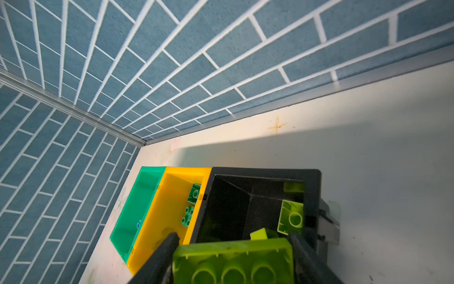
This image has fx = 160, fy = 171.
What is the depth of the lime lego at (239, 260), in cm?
7.7
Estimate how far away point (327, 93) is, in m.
0.24
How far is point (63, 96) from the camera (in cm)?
55.1
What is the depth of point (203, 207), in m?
0.18
